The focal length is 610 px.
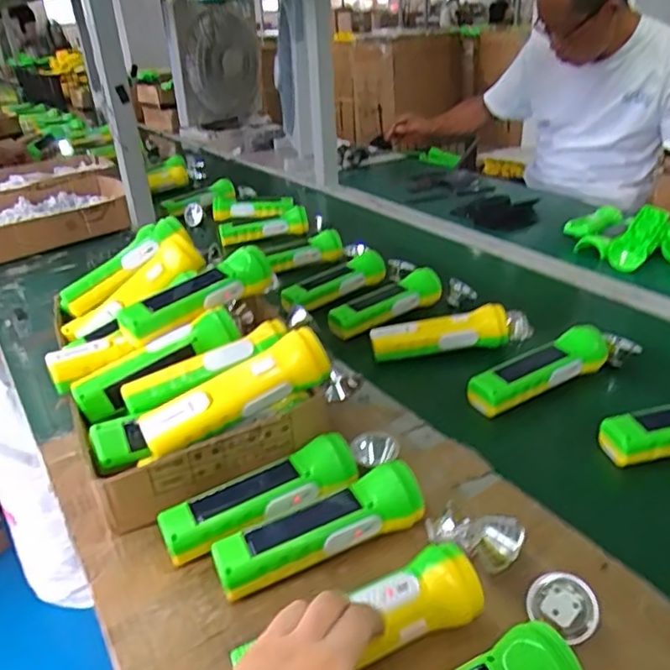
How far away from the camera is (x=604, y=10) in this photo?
131.7 centimetres

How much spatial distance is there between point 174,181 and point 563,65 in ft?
3.20

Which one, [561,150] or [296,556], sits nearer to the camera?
[296,556]

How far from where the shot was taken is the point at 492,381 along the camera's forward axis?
2.111 ft

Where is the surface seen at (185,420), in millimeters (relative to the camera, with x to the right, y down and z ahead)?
(-123, 70, 505)

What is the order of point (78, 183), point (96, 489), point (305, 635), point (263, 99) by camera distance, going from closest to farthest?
point (305, 635) < point (96, 489) < point (78, 183) < point (263, 99)

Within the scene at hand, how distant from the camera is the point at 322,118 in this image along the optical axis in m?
1.35

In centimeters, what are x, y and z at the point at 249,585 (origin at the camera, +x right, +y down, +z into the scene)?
(-6.2, 18.2, 44.4)

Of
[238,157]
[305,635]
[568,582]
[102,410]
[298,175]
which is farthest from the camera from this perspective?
[238,157]

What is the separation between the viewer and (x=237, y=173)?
1.86 meters

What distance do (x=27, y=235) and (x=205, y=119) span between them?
1289 millimetres

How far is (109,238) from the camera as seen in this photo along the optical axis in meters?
1.16

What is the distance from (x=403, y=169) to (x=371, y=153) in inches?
6.16

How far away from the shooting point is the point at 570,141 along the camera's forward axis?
160.0 centimetres

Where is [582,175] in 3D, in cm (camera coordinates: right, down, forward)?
(65.0, -41.8, 160.8)

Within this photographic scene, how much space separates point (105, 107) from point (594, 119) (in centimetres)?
115.5

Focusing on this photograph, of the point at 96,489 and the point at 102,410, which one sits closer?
the point at 96,489

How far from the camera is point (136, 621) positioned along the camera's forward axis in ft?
1.46

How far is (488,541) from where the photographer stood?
1.449ft

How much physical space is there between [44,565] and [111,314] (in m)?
0.81

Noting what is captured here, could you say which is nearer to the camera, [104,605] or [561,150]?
[104,605]

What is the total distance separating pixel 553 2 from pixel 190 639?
143.2 cm

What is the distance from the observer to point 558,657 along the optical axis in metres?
0.36
